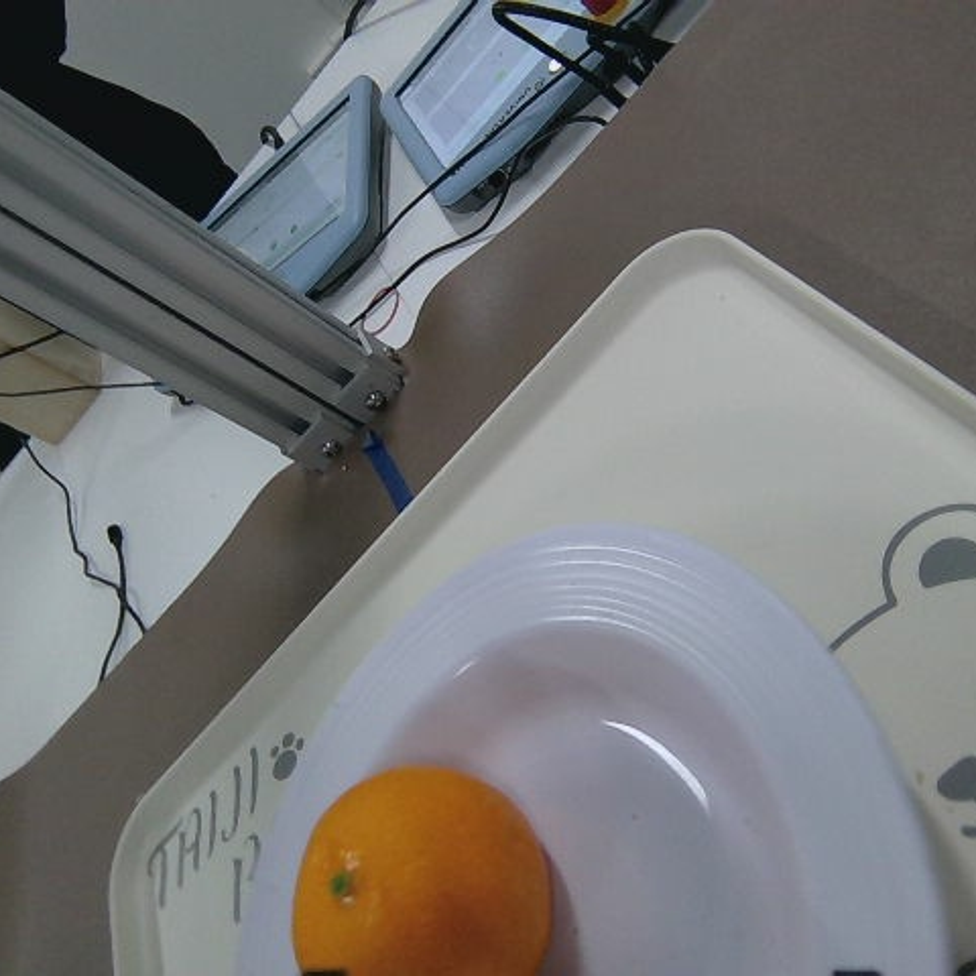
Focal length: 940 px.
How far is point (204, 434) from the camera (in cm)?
83.2
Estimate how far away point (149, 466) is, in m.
0.880
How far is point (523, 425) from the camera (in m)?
0.380
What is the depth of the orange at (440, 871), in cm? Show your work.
True span ≈ 6.1 cm
Edge pixels: (299, 871), (545, 871)
Apparent span = 545 - 299 = 246 px
Depth = focal length · true span / apparent span = 940 · 6.1 / 246 = 23.3 cm
